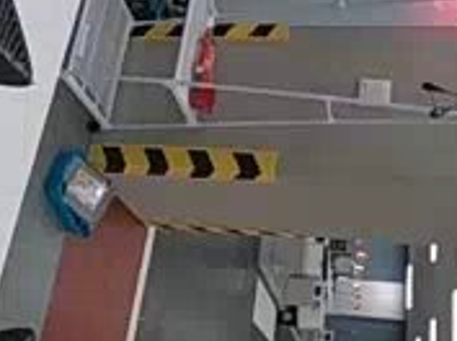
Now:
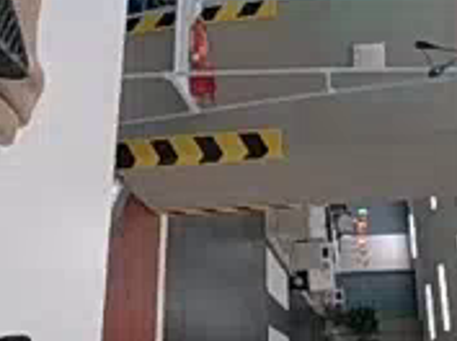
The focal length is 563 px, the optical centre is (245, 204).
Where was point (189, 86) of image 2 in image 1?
[189, 97]
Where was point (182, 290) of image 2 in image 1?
[161, 306]
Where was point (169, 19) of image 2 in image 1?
[179, 29]
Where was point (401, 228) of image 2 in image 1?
[398, 277]
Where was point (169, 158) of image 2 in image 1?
[159, 168]
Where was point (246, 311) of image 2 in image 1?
[227, 338]
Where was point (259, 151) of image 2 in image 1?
[251, 172]
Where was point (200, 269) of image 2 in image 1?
[183, 288]
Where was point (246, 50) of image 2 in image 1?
[253, 70]
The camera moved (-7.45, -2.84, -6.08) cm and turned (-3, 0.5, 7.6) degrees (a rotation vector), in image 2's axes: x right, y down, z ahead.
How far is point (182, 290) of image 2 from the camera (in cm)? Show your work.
In image 1: (161, 306)
Lens distortion: small
Without the rotation = (161, 306) rotated by (3, -0.5, -7.6) degrees = (169, 286)
Shift in x = 169 - 182 = -13 px
Pixels from centre = 169 - 245 = -76 px
Depth = (focal length * move right - pixels from centre * move ahead) / shift = (563 * (-7.45) - (-76) * (-6.08)) / (-13) = (-4194.35 - 462.08) / (-13) = -4656.43 / (-13) = 358.2 cm
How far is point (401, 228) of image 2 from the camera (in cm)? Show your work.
In image 1: (398, 277)
Lens distortion: small
Without the rotation = (398, 277) rotated by (3, -0.5, -7.6) degrees = (398, 227)
Shift in x = 398 - 401 = -3 px, too small to triangulate
Depth by eye: about 1332.9 cm
